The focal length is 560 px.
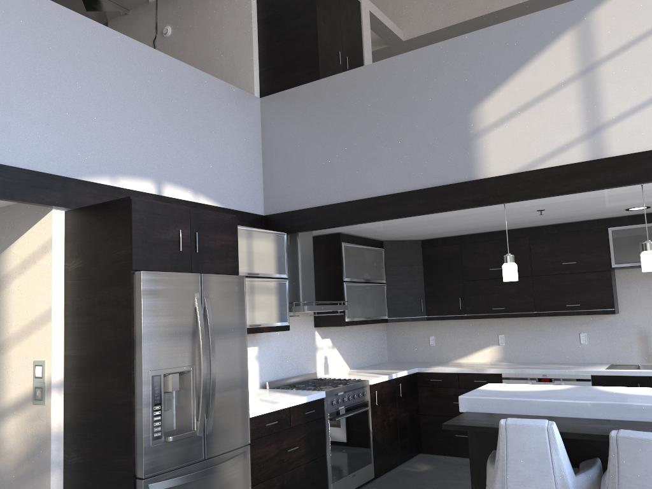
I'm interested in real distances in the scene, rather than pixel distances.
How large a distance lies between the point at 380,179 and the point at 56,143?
7.58 feet

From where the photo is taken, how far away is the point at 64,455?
129 inches

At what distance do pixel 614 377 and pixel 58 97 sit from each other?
16.0 feet

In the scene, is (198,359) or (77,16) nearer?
(198,359)

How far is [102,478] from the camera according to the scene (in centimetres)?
309

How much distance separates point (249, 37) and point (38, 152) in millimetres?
2613

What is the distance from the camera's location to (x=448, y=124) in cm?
419

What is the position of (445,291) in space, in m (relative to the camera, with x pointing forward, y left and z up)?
(6.19, -1.31, -0.42)

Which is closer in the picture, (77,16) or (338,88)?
(77,16)

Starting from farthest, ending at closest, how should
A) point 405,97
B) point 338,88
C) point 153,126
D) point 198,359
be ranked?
point 338,88 → point 405,97 → point 153,126 → point 198,359

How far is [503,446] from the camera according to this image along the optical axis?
8.98 ft

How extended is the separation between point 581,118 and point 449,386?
10.1 feet

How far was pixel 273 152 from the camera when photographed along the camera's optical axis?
5070 mm

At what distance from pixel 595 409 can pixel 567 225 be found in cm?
293

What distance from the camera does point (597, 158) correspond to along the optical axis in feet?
11.9

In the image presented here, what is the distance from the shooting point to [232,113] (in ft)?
15.9

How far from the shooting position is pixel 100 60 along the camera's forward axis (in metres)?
3.76

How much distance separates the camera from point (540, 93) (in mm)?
3843

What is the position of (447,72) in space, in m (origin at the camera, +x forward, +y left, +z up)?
(4.22, -0.91, 1.35)

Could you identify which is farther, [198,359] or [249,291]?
[249,291]

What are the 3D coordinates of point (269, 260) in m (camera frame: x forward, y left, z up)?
(4.53, 0.45, -0.06)

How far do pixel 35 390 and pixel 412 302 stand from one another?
157 inches

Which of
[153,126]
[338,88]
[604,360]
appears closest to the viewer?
[153,126]
